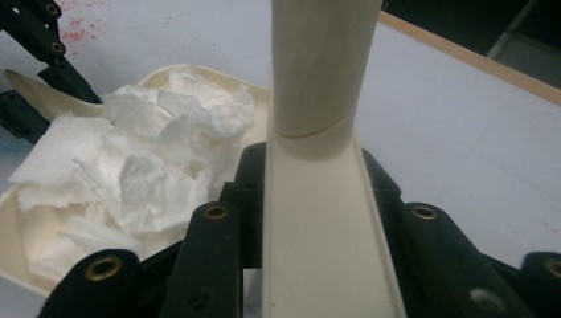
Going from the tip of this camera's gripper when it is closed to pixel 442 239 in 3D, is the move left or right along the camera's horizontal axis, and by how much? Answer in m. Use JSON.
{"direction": "right", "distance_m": 0.026}

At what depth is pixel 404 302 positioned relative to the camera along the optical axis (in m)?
0.062

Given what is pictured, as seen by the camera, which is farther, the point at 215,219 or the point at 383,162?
the point at 383,162

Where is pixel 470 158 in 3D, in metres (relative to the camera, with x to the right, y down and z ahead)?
(0.152, 0.000, 0.229)

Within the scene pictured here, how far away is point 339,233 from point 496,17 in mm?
1670

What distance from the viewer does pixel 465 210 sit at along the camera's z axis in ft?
0.634

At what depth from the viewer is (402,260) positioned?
0.222ft

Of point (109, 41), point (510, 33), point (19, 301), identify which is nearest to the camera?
point (19, 301)

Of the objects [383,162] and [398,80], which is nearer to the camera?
[383,162]

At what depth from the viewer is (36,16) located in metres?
0.170

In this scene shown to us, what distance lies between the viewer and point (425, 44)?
360 millimetres

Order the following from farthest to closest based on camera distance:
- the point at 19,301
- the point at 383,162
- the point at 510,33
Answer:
1. the point at 510,33
2. the point at 383,162
3. the point at 19,301

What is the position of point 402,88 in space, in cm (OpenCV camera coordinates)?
(12.2, -7.0, 28.5)

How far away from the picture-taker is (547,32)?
1.174m

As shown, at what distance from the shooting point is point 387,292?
61 mm

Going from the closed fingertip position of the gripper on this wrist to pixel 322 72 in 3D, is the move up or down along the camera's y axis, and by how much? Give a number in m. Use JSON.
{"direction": "up", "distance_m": 0.029}

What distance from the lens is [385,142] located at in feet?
0.749

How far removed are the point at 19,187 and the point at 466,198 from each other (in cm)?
26.6

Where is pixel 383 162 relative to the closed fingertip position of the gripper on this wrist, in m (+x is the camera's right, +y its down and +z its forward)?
(0.068, -0.004, 0.101)

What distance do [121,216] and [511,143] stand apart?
0.986 feet

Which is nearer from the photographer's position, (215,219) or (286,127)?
(215,219)

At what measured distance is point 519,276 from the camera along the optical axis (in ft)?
0.197

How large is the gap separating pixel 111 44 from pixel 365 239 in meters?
0.300

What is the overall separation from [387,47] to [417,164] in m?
0.187

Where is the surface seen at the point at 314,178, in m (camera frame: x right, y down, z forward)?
(0.010, 0.006, 0.085)

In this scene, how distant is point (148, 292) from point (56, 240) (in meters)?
0.103

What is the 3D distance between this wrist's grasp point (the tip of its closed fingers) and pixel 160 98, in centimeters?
9.7
